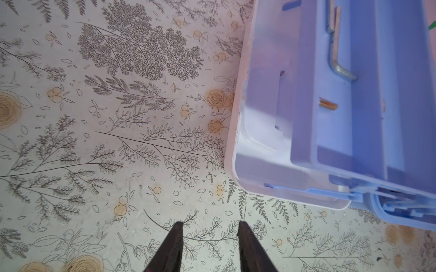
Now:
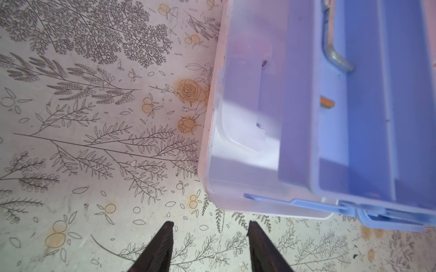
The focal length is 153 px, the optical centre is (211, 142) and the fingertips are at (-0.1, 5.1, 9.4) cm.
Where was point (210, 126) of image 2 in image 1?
[236, 126]
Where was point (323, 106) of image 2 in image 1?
[327, 108]
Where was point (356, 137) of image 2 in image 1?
[357, 133]
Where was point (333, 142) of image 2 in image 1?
[336, 136]
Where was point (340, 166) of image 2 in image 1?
[343, 155]
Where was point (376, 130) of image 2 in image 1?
[373, 126]
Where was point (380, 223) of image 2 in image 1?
[398, 218]
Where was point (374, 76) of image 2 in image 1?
[372, 83]
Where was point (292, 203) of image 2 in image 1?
[306, 191]
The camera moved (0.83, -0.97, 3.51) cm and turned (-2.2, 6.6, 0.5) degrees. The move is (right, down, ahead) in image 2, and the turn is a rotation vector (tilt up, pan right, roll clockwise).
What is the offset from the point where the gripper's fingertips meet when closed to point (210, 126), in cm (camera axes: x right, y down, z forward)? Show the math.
Same point in image 1: (236, 126)
Lens distortion: small
With the camera's turn undone = (236, 126) rotated by (2.2, -6.6, -0.5) degrees = (218, 120)
Shift in x = 218 − 210 = 8 px, too small to triangulate
Depth by eye ≈ 14.8 cm
Right of the camera ≈ -0.2 cm
Down from the camera ≈ -1.4 cm
From the fingertips = (right, down, depth) − fingertips = (-0.2, -1.4, 14.8) − (-0.1, 5.1, 9.4) = (-0.1, -6.5, 5.4) cm
Between the fingers? no
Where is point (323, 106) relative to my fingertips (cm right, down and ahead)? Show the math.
Same point in image 1: (327, 108)
Lens distortion: small
With the camera's turn undone = (327, 108) rotated by (2.2, -6.6, -0.5) degrees = (302, 104)
Shift in x = 302 − 323 = -21 px
Pixels from centre = 302 − 211 = 91 px
Depth = (focal length × move right − pixels from centre × move ahead) / shift = (153 × 0.83 − 91 × 3.51) / (-21) = (126.99 − 319.41) / (-21) = -192.42 / (-21) = 9.2 cm
Right of the camera ≈ 6.7 cm
Down from the camera ≈ -2.0 cm
From the fingertips = (right, down, depth) − fingertips = (6.7, -2.0, 9.2) − (-0.1, 5.1, 9.4) = (6.8, -7.1, -0.2) cm
Between the fingers? no
